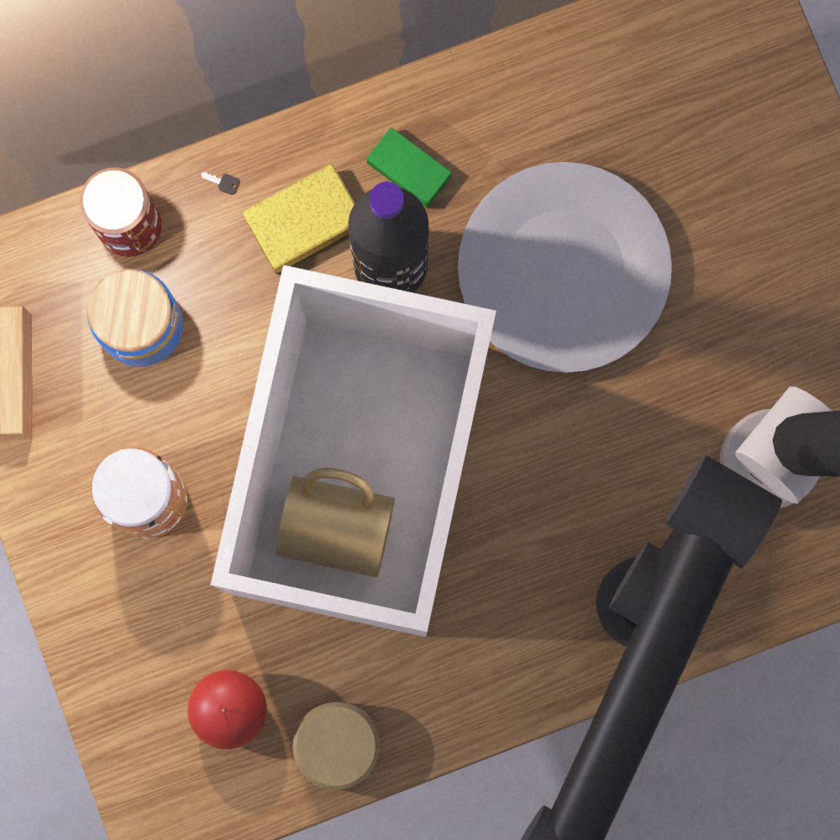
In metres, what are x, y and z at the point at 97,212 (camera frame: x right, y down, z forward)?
(-0.313, -0.201, 2.082)

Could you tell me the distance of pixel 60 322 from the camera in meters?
2.192

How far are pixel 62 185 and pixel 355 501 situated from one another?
0.679 metres

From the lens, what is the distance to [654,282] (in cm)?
218.2

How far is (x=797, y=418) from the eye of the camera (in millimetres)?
1960

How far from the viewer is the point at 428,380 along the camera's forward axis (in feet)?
7.160

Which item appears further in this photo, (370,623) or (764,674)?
(764,674)

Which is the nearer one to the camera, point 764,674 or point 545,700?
point 545,700

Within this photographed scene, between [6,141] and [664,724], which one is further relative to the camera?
[664,724]

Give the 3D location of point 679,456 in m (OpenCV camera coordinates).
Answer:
(0.262, 0.037, 2.177)

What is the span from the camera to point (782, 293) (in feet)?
7.208

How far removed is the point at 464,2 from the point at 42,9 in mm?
620

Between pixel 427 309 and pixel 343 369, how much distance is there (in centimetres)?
23.4

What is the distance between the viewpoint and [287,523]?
2085 mm

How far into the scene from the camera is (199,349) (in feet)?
7.182

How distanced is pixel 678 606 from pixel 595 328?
1.353ft

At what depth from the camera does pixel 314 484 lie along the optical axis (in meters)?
2.108
